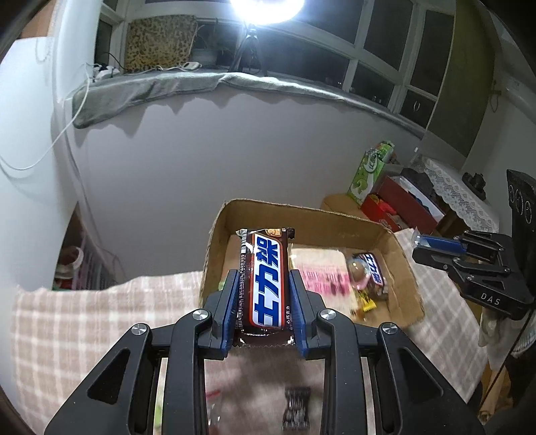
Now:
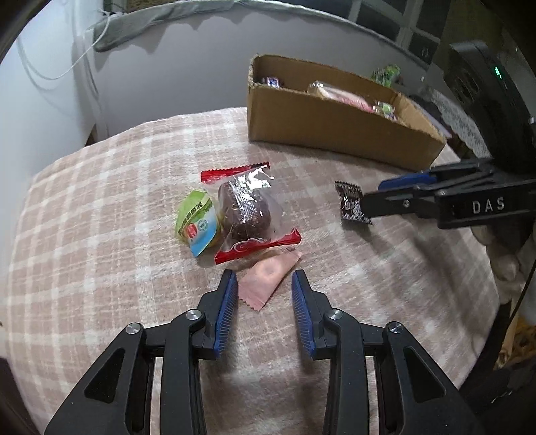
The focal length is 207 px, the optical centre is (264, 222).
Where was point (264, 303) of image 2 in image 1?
out of view
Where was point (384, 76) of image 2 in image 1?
[377, 156]
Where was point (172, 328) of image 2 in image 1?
on the gripper
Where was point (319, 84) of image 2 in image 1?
[292, 251]
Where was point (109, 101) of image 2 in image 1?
[89, 182]
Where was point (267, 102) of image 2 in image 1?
hidden
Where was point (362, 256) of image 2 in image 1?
out of view
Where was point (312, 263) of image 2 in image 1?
out of view
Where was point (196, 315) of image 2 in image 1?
on the gripper
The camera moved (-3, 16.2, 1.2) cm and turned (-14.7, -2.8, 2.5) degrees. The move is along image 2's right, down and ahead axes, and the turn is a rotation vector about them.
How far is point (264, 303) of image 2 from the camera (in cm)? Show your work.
Same point in image 1: out of view, so can't triangulate
Depth ≈ 12.1 cm
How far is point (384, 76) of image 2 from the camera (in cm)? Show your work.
Same point in image 1: (377, 156)
Lens distortion: too large to triangulate
Depth ≈ 62.1 cm
